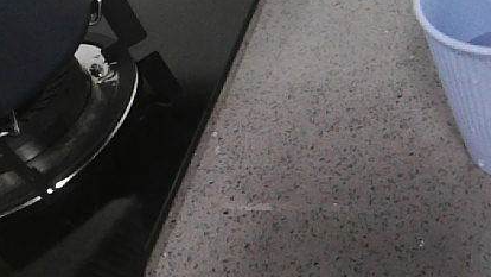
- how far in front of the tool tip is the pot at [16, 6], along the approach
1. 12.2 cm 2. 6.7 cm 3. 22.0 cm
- 3
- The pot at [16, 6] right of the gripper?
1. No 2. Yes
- 1
